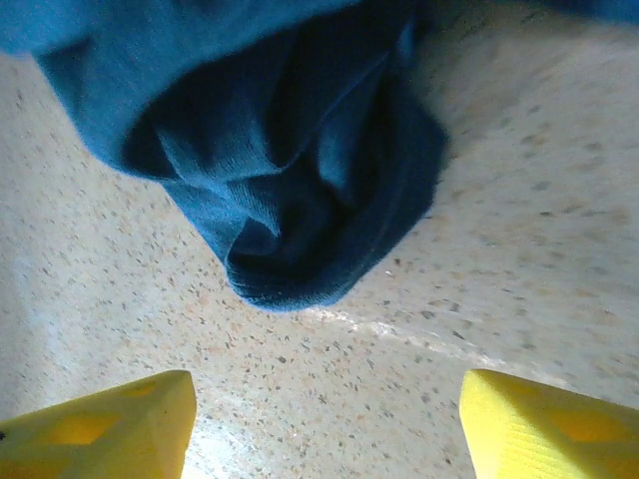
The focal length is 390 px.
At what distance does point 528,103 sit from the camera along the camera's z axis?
0.10m

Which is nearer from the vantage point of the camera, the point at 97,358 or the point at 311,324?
the point at 311,324

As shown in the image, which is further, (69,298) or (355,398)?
(69,298)

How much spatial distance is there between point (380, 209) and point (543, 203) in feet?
0.16

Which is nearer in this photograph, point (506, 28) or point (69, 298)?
point (506, 28)

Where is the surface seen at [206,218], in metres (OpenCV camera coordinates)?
(-0.039, -0.009, 0.132)

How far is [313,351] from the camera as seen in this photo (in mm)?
163

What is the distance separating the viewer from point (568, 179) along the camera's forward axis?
104 millimetres

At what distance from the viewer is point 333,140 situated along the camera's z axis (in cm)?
9.5

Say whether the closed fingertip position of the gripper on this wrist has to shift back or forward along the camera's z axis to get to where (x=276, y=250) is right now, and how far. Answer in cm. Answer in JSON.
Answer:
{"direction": "forward", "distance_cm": 2.1}

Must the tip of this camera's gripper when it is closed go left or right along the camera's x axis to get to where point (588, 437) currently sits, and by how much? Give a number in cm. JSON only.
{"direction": "right", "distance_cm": 4.7}

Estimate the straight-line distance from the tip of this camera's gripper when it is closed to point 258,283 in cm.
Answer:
3.8

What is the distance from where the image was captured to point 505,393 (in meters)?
0.07

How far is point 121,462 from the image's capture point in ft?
0.20

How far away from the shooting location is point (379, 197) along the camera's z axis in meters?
0.10

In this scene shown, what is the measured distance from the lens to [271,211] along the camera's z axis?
0.339ft

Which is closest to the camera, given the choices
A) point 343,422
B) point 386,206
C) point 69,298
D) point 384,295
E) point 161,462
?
point 161,462

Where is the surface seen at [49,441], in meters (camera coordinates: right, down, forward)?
(-0.045, 0.033, 0.064)

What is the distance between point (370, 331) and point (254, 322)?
5.5 cm

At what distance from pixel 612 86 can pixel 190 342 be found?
194 millimetres

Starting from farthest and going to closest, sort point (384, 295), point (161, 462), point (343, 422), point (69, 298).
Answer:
point (69, 298)
point (343, 422)
point (384, 295)
point (161, 462)

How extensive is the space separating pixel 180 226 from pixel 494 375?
5.63 inches

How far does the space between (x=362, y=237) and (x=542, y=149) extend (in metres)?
0.06

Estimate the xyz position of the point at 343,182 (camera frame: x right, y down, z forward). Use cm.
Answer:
(0.6, -1.6, 10.1)

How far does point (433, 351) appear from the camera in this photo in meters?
0.14

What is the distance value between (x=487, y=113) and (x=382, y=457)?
0.14 metres

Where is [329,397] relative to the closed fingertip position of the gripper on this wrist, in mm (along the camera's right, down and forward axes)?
(2, 31, 73)
